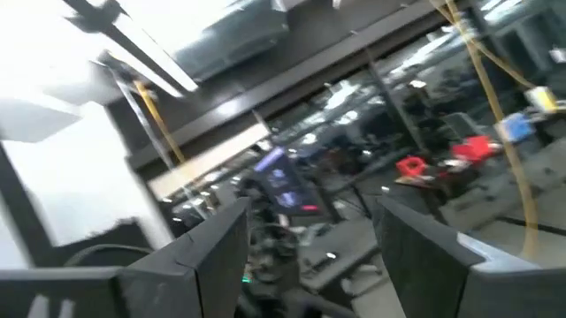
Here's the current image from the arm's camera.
Input: Please tell me the depth of the spot at pixel [523, 29] as seen from the camera.
Output: About 3.53 meters.
Input: Depth-wise, which is further back, the spot at pixel [146, 40] or the spot at pixel [155, 135]?
Output: The spot at pixel [155, 135] is deeper.
Input: What's the camera's distance to the spot at pixel [91, 236]?
Output: 2.88 meters from the camera.
Input: how far between the spot at pixel [91, 236] and the spot at pixel [155, 135]
Output: Just about 1.28 meters.
